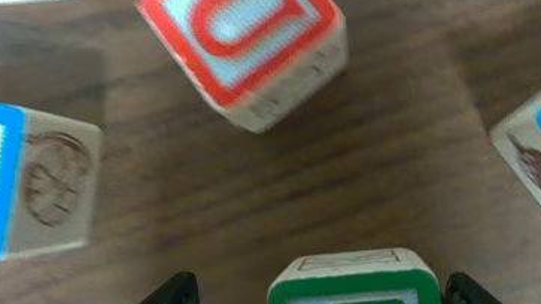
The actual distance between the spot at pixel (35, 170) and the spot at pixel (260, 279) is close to 5.3 cm.
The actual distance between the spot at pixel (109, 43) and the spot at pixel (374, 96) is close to 6.9 cm.
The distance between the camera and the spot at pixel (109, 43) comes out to 12.6 cm.
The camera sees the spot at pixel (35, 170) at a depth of 10.1 cm.
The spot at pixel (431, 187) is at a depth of 10.8 cm.
